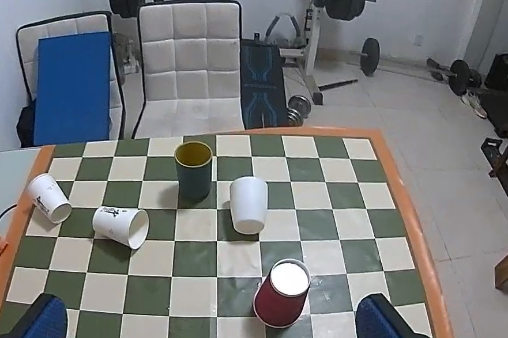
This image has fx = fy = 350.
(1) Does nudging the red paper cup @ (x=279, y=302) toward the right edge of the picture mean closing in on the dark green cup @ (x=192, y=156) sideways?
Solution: no
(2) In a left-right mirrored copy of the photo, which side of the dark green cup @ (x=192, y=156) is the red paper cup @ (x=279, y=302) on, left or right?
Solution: left
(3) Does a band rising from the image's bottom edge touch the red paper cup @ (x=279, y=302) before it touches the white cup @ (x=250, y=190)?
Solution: yes
